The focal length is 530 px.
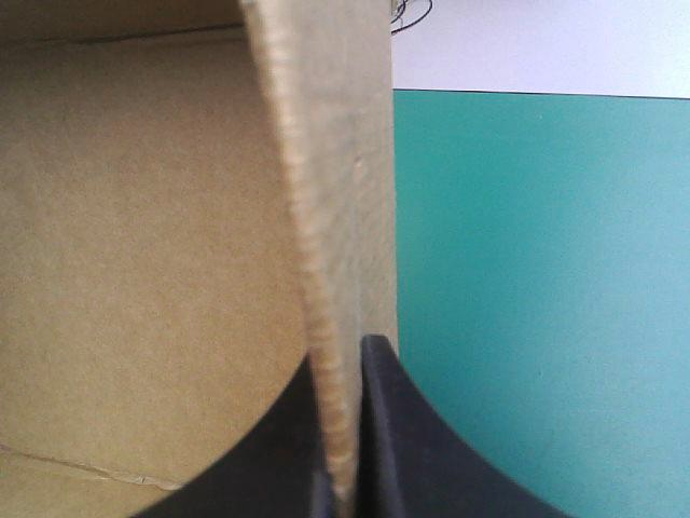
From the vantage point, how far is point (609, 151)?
0.441 meters

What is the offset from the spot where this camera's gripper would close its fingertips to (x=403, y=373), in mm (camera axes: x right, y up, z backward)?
(10, 6, 23)

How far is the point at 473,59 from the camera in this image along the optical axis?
0.579 metres

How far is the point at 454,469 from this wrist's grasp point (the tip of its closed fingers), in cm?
5.4

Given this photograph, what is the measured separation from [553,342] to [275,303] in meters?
0.254

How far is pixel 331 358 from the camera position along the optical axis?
0.087 metres

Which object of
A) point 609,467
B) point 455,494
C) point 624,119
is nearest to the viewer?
point 455,494

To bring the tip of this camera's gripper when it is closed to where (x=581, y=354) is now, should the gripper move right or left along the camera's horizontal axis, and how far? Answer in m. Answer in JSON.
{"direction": "right", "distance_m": 0.160}

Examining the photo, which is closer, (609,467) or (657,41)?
(609,467)

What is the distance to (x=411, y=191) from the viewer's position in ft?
1.640

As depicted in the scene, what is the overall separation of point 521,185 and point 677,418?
20.9 cm

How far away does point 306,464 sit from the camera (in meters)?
0.071

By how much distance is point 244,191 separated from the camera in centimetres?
18.8

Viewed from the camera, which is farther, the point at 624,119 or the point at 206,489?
the point at 624,119

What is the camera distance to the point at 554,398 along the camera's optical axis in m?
0.356

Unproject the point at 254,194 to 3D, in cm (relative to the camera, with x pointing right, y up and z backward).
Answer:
(-3.1, 1.4, -18.7)

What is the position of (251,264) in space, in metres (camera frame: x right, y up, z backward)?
(-0.033, -0.011, -0.193)

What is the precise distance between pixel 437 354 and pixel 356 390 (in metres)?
0.319

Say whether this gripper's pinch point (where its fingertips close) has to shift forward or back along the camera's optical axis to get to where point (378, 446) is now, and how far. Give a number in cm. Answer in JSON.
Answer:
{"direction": "back", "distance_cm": 4.5}

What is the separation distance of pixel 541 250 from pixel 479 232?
5.3 cm

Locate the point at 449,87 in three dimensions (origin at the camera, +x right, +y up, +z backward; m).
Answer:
(0.113, 0.157, -0.575)

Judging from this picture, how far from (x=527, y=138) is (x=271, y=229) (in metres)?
0.360

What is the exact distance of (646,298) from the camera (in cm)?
36.7

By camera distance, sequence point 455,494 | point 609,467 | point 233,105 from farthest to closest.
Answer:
point 609,467 → point 233,105 → point 455,494

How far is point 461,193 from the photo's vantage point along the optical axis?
47.6cm

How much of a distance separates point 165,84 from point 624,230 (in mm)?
347
